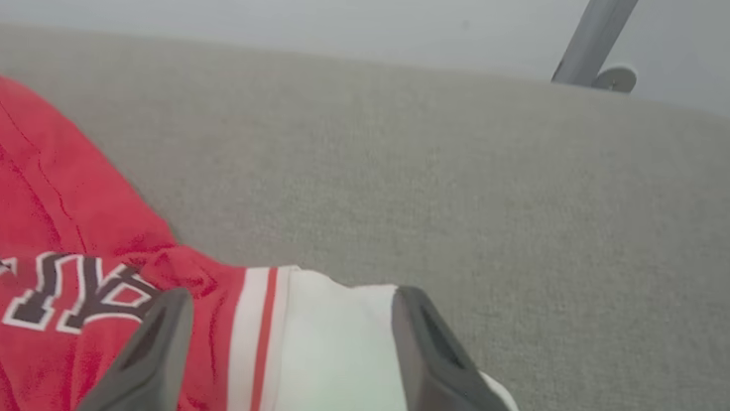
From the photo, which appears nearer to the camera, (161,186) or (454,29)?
(161,186)

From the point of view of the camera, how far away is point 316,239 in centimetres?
24.5

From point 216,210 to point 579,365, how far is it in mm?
181

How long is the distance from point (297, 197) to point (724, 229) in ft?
0.782

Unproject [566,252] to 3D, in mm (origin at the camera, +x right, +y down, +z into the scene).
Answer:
(100, 24, 265)

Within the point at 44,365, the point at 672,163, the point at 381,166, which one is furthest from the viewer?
the point at 672,163

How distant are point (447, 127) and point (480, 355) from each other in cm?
15.2

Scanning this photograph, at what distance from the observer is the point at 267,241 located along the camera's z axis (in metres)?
0.239

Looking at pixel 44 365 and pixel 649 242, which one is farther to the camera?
pixel 649 242

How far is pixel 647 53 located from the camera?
0.569m

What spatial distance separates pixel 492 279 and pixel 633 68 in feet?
1.469

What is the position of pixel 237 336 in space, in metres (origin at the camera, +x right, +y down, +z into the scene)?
(-0.047, 0.048, 0.175)

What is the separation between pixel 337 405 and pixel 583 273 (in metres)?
0.150

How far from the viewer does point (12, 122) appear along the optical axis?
0.231 meters

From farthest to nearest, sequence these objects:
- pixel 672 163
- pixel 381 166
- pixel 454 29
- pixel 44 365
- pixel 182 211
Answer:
pixel 454 29 → pixel 672 163 → pixel 381 166 → pixel 182 211 → pixel 44 365

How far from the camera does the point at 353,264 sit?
0.781 feet

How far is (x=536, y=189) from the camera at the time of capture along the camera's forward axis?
29.4 cm

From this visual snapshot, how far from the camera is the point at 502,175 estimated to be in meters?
0.297

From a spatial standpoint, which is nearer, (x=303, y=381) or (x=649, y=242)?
(x=303, y=381)

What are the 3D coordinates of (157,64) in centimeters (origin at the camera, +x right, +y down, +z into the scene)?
(-14.5, -10.0, 32.8)

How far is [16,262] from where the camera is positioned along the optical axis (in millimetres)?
165

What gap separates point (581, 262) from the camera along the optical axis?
0.263 metres

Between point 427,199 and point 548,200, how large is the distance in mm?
68
